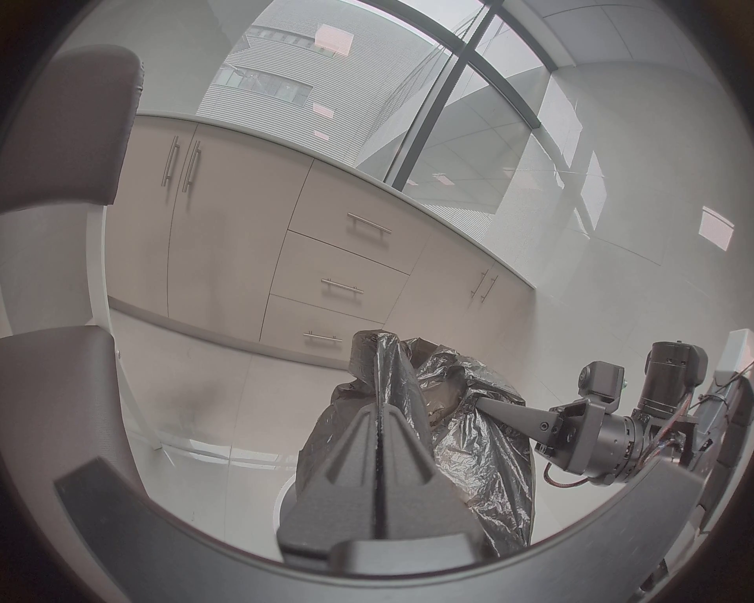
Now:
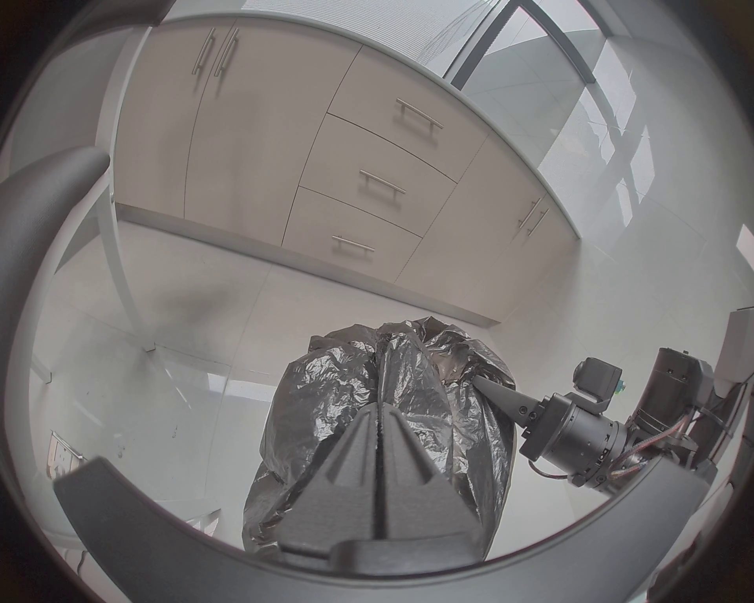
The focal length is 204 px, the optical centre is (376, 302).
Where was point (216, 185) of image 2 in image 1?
[196, 291]
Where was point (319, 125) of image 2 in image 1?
[282, 241]
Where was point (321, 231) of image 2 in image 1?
[294, 329]
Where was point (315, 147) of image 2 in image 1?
[281, 261]
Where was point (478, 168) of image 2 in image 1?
[427, 258]
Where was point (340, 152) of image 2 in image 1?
[303, 264]
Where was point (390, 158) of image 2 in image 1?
[347, 265]
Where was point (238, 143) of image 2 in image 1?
[212, 257]
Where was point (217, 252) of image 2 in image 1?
[201, 345]
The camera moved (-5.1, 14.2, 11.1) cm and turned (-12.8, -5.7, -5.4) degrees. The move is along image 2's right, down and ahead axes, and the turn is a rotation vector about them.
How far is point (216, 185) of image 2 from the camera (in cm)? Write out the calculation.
In image 1: (196, 291)
Lens distortion: too large to triangulate
Depth: about 46.9 cm
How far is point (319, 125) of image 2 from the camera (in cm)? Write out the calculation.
In image 1: (282, 241)
Lens distortion: too large to triangulate
Depth: about 42.7 cm
